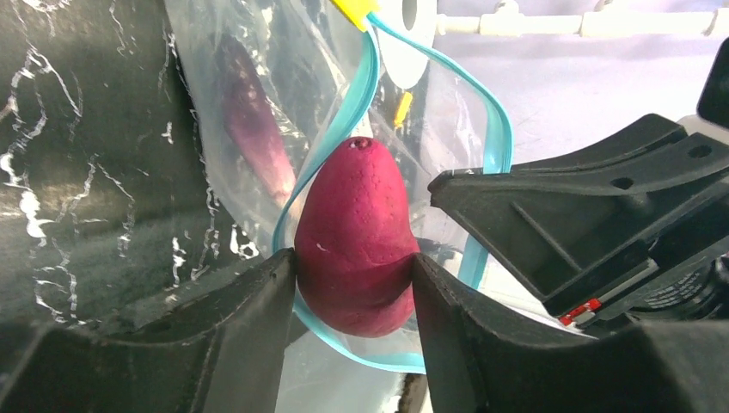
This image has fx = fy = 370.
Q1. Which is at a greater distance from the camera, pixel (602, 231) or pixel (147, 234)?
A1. Pixel (147, 234).

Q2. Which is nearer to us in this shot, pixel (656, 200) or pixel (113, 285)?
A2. Pixel (656, 200).

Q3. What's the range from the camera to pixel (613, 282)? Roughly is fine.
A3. About 7 inches.

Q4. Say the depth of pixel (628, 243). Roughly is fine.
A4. About 7 inches.

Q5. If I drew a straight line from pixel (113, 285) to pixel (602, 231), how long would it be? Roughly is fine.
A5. About 12 inches.

